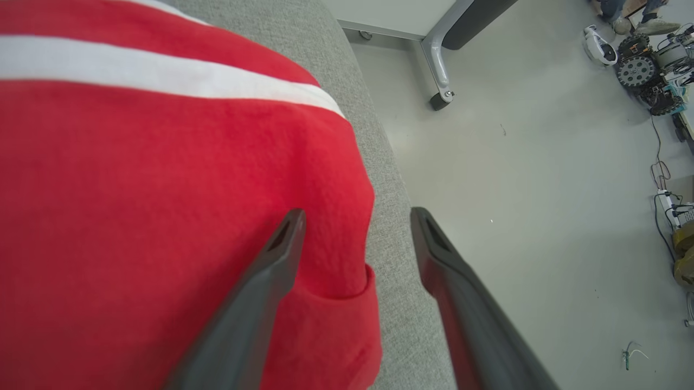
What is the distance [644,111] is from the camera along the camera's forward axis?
180.6 cm

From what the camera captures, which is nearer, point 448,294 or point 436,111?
point 448,294

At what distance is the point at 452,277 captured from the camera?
7.4cm

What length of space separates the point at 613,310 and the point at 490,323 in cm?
135.5

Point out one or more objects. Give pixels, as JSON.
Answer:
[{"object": "thick doubled hem", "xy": [336, 319]}, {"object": "garment", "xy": [162, 189]}, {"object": "grey counter", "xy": [379, 162]}]

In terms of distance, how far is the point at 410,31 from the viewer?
708mm

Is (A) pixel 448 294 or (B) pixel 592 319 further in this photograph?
(B) pixel 592 319

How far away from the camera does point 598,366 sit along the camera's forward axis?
844 millimetres

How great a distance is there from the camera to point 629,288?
991mm

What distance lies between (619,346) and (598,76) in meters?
1.542

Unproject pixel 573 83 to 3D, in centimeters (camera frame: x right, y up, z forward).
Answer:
(118.6, 57.7, 135.5)

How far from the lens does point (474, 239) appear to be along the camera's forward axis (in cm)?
70.3

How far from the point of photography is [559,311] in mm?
804

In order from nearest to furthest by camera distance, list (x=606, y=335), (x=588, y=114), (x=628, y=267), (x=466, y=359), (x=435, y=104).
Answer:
(x=466, y=359) < (x=435, y=104) < (x=606, y=335) < (x=628, y=267) < (x=588, y=114)

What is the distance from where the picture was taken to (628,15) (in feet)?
5.578

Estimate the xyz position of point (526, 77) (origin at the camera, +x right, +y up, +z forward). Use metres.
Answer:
(0.769, 0.496, 1.120)

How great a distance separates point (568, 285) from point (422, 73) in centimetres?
83.3

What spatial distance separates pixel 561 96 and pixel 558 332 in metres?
1.080
